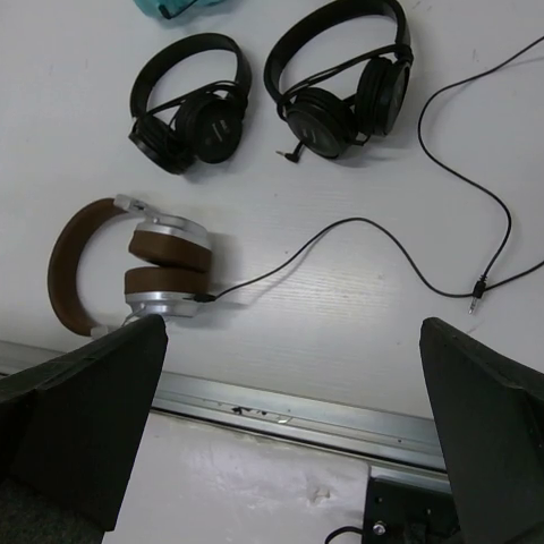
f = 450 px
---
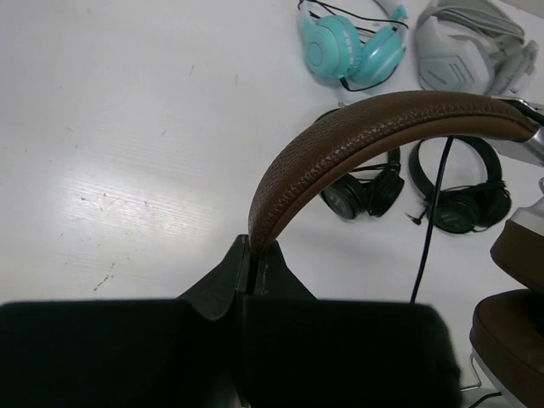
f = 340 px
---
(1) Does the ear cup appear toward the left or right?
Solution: right
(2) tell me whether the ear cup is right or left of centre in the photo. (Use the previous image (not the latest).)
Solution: left
